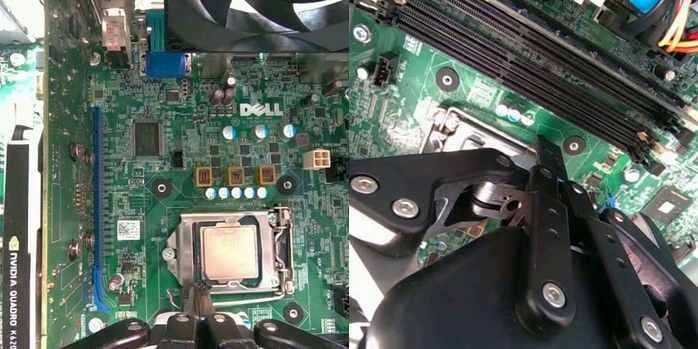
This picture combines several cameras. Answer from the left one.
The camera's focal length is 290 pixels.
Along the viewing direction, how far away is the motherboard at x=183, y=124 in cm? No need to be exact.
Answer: 17
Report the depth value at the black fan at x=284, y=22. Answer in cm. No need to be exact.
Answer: 12
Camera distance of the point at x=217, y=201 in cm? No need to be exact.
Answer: 17
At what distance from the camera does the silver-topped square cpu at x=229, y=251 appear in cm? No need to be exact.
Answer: 16
